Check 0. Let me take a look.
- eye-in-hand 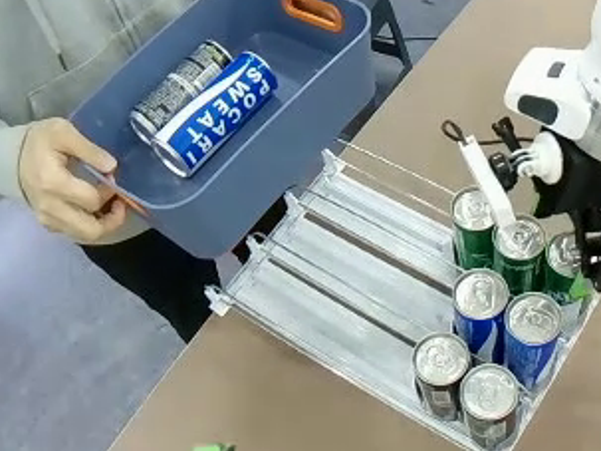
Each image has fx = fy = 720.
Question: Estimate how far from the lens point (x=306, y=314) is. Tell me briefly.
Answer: Maybe 0.804 metres.

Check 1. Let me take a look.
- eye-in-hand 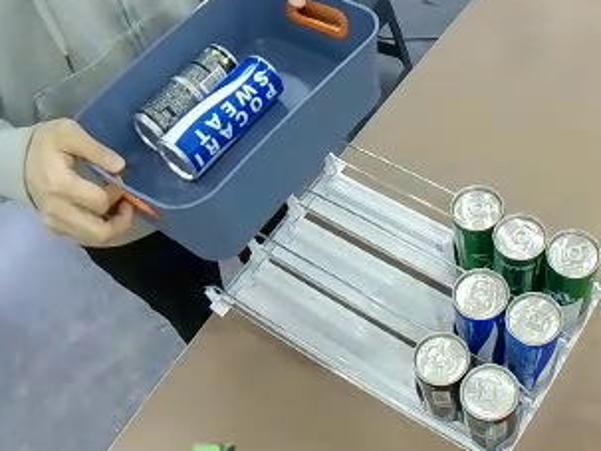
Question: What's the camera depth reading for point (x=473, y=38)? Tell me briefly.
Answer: Estimated at 0.984 metres.

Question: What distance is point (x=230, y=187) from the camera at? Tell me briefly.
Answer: Close to 0.621 metres.

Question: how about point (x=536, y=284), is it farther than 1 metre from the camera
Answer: no

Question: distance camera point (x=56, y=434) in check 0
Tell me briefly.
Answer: Depth: 1.800 metres.

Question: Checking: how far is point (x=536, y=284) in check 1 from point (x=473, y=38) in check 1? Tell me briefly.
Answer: ~0.449 metres

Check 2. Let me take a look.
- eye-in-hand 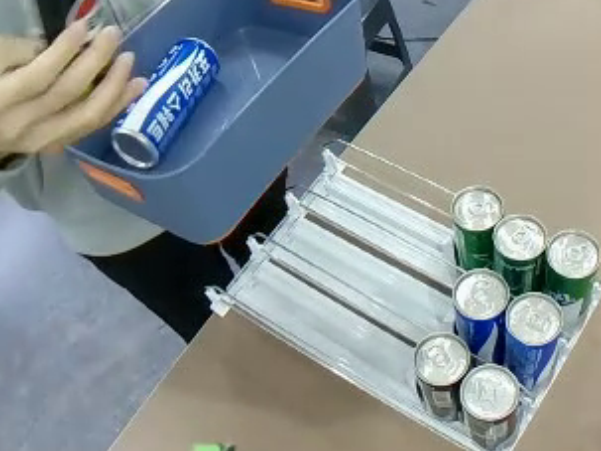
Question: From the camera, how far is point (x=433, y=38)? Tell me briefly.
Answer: About 2.270 metres.

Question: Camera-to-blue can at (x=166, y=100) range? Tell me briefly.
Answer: 0.667 metres or so.

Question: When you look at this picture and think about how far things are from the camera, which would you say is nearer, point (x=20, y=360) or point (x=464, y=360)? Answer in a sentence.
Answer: Point (x=464, y=360) is closest.

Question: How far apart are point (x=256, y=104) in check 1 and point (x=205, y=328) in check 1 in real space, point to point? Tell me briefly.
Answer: Just about 0.276 metres.

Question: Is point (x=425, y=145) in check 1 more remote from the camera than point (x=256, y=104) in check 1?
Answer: yes

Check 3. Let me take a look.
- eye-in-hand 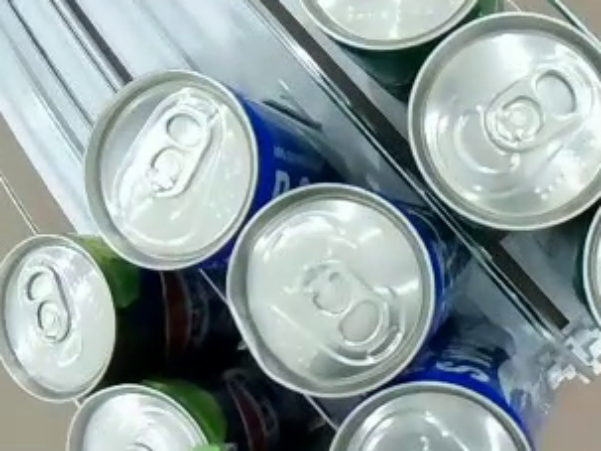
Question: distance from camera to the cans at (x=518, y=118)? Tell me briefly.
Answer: Close to 0.158 metres.

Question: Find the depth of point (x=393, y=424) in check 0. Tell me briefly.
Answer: 0.720 metres or so.

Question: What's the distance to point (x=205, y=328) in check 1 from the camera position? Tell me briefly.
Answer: Looks like 0.832 metres.

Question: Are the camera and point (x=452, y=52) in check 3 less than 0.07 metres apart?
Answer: no

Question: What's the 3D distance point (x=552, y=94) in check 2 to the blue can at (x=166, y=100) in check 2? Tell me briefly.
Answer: roughly 0.520 metres

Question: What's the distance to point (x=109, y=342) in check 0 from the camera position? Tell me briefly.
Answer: Maybe 1.915 metres.

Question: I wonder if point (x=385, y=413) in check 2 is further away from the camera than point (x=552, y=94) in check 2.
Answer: no

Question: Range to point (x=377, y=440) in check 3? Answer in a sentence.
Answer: It's roughly 0.167 metres from the lens.

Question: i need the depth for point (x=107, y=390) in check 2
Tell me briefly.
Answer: Roughly 1.840 metres.

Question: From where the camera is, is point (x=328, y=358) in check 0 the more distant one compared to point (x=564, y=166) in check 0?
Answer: yes

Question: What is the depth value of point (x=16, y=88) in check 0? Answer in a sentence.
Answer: That's 0.705 metres.

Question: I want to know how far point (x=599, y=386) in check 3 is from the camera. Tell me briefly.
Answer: Roughly 0.283 metres.

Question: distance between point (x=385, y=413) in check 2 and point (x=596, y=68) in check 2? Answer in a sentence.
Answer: It's about 0.551 metres.

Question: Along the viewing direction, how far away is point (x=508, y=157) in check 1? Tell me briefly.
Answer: Maybe 0.859 metres.

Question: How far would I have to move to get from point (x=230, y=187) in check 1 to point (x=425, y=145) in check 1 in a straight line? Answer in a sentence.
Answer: I get 0.360 metres.

